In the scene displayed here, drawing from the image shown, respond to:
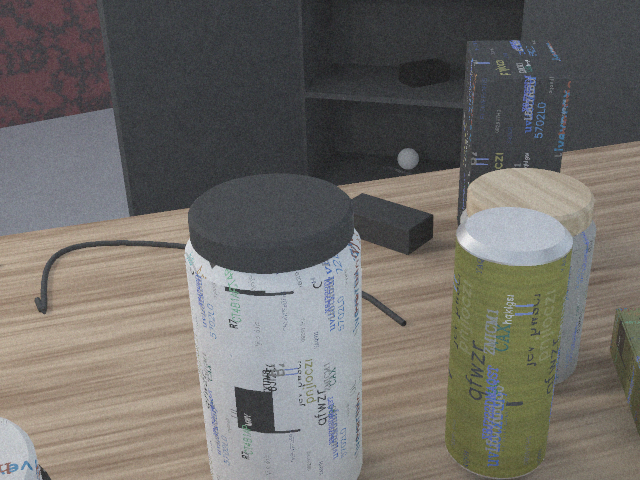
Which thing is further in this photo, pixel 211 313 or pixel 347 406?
pixel 347 406

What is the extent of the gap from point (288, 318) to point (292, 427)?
0.059 metres

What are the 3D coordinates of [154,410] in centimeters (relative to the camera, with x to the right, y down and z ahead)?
(-9.6, 9.9, 48.5)

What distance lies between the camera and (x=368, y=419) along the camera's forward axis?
0.473 m

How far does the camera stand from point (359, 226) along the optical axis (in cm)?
65.9

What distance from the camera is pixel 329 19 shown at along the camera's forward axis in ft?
4.970

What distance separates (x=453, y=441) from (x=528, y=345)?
0.078 metres

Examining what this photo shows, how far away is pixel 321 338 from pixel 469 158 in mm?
261

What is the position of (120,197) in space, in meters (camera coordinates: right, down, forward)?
(-0.566, -0.121, 2.363)

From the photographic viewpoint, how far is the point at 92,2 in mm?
2871

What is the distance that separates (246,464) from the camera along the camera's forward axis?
39.2 cm

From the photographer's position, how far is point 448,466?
43.8 centimetres

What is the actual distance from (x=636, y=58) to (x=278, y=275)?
1.044 metres

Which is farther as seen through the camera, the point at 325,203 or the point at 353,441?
the point at 353,441

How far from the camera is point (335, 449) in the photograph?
396mm

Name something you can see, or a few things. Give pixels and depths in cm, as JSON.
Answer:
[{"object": "box", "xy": [391, 224], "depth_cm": 63.7}, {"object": "can", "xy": [505, 339], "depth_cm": 38.3}]

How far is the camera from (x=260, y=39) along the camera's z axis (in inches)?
51.99

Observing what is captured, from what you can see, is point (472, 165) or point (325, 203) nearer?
point (325, 203)
